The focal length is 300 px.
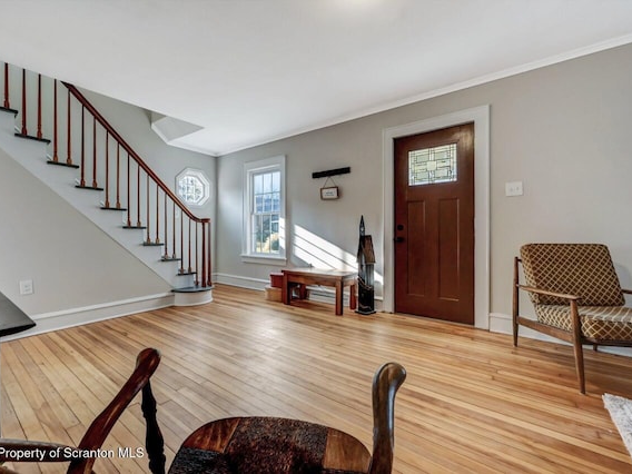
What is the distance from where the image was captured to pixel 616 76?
2.51 m

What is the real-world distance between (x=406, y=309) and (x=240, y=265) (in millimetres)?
3097

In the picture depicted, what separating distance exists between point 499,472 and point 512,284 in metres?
2.10

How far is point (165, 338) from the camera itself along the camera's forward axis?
9.18 ft

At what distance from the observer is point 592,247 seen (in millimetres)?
2495

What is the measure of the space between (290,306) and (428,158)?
2.49m

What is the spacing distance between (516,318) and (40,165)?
471 centimetres

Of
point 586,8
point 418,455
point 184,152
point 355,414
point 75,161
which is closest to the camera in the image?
point 418,455

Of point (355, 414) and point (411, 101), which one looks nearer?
point (355, 414)

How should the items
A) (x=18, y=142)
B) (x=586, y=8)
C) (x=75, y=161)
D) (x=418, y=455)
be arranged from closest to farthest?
(x=418, y=455)
(x=586, y=8)
(x=18, y=142)
(x=75, y=161)

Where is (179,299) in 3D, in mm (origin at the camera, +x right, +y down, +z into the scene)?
(-1858, 856, 4089)

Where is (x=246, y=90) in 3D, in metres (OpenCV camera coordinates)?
(-0.76, -1.59, 3.28)

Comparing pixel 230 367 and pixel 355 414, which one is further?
pixel 230 367

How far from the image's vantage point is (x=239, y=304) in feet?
13.6

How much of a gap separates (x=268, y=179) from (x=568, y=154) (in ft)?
12.8

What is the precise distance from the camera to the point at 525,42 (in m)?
2.51

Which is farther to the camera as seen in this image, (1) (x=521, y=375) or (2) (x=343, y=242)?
(2) (x=343, y=242)

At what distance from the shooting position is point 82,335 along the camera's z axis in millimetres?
2900

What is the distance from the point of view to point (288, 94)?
337cm

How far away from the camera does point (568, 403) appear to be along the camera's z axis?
1.78m

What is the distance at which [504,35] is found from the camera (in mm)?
2391

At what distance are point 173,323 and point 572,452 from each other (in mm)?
3312

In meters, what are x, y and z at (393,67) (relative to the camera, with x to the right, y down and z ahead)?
(0.71, -1.57, 2.84)
